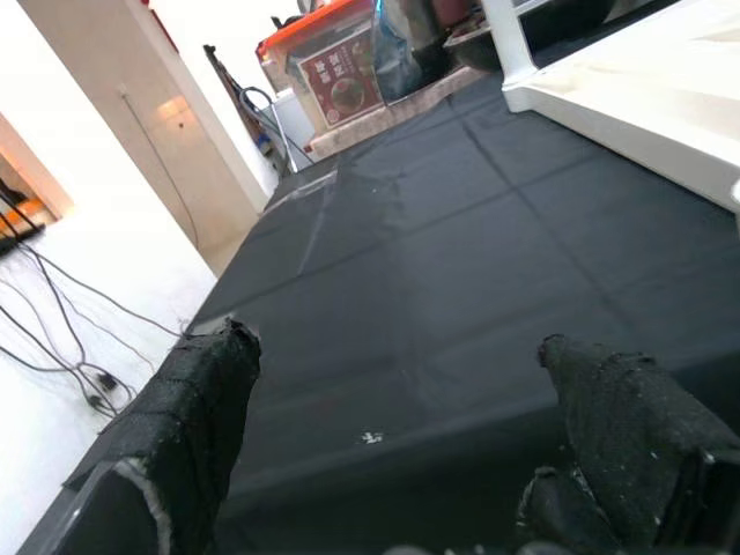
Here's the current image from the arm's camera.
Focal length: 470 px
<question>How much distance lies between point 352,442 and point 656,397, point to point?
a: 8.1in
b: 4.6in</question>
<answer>a</answer>
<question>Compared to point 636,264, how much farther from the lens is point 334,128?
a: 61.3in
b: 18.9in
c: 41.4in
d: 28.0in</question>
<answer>c</answer>
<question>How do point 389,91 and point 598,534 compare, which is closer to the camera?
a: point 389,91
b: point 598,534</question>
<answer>b</answer>
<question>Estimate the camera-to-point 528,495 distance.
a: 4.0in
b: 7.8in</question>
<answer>a</answer>
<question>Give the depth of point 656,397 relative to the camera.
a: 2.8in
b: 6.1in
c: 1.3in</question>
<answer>a</answer>
